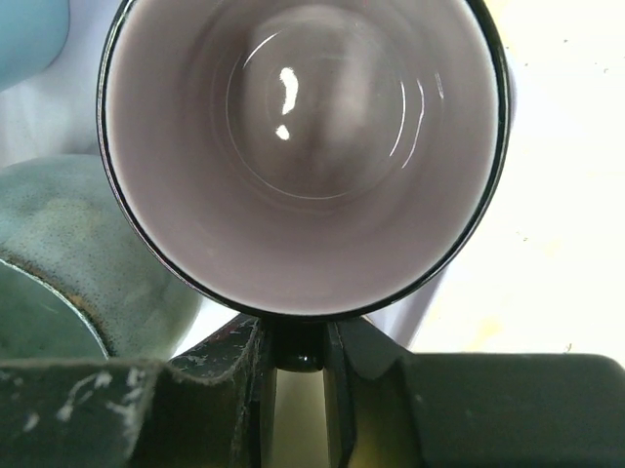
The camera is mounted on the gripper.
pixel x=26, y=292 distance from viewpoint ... 6.6 in
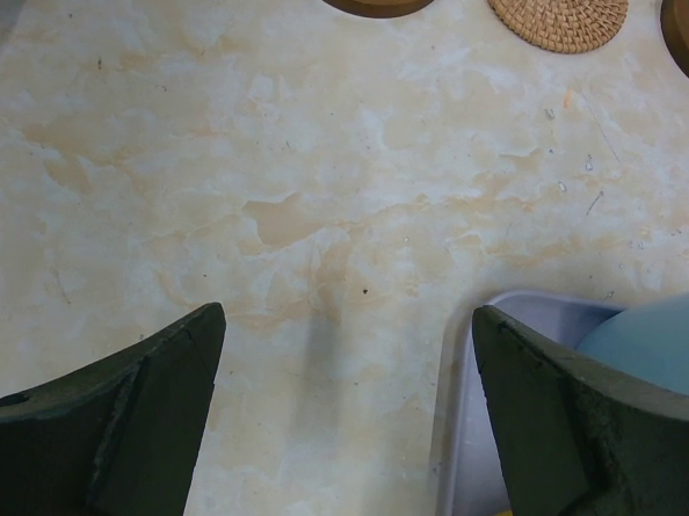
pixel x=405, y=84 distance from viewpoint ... 10.6 in
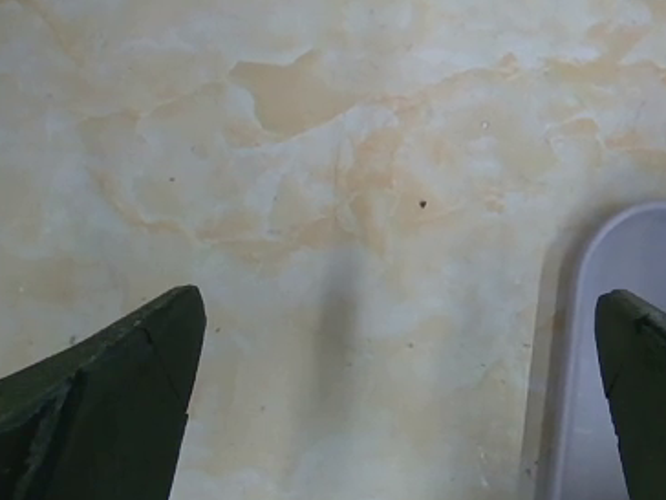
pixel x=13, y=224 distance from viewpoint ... 9.1 in
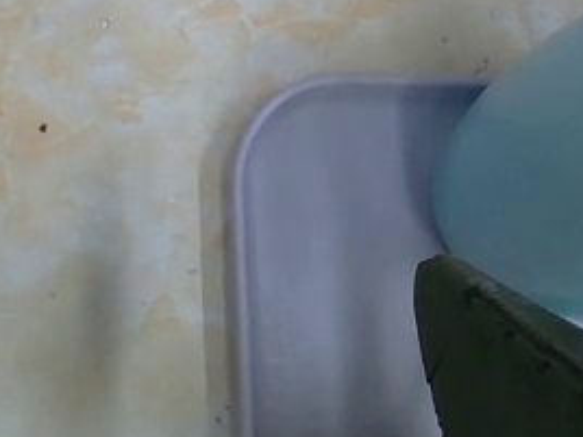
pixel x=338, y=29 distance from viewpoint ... 10.6 in
